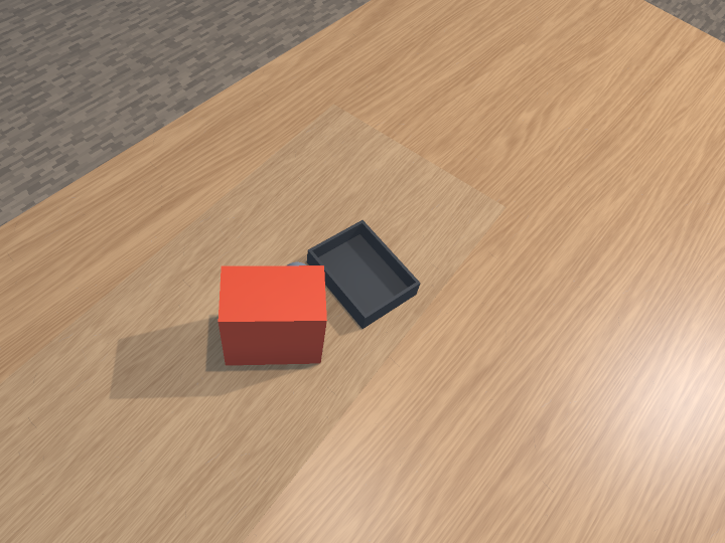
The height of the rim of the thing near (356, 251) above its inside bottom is 23 mm.
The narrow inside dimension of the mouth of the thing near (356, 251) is 76 mm.
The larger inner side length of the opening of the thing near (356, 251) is 104 mm.
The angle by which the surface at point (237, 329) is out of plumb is 0°.
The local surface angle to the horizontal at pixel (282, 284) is 0°.
